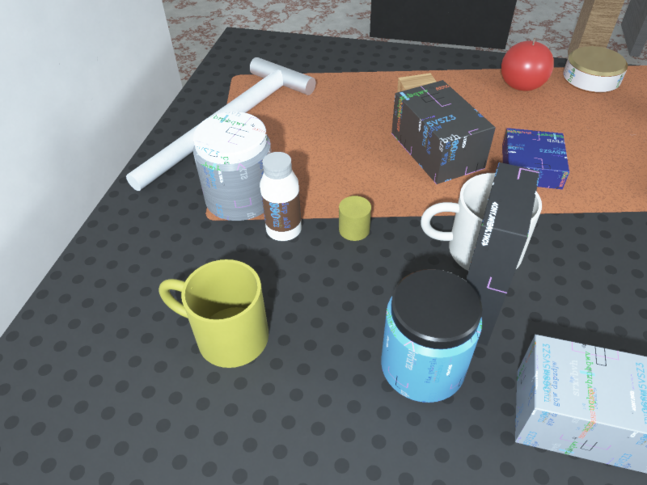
Q: Which is farther from the spot the photo was taken from, the jar located at column 430, row 335 or the hammer located at column 240, row 104? Use a full sentence.
A: As for the jar located at column 430, row 335 and the hammer located at column 240, row 104, the farther away is the hammer.
Q: Estimate the distance that separates pixel column 465, row 298 and the hammer located at column 240, row 104. Use a full sentence.
A: The segment joining pixel column 465, row 298 and the hammer located at column 240, row 104 has a length of 47.9cm.
Q: Can you tell how far the bottle located at column 281, row 197 is from the camera? Use a full sentence.
A: The distance between the lens and the bottle located at column 281, row 197 is 58.6cm.
Q: Tell me the distance from the viewpoint to pixel column 342, row 234. Use a full sentence.
A: The camera sees pixel column 342, row 234 at a depth of 63.6cm.
Q: How far back from the lens is the box located at column 538, row 154? Use a full sentence.
A: The box located at column 538, row 154 is at a depth of 68.6cm.
Q: Can you tell how far pixel column 492, row 110 is from the camera? Use a full sentence.
A: The photo places pixel column 492, row 110 at a depth of 80.3cm.
Q: What's the depth of pixel column 516, row 51 in this frame? Use a full sentence.
A: The depth of pixel column 516, row 51 is 79.7cm.
Q: From where this photo was taken, how far away is pixel column 503, row 151? Use a full sentence.
A: The photo places pixel column 503, row 151 at a depth of 72.8cm.
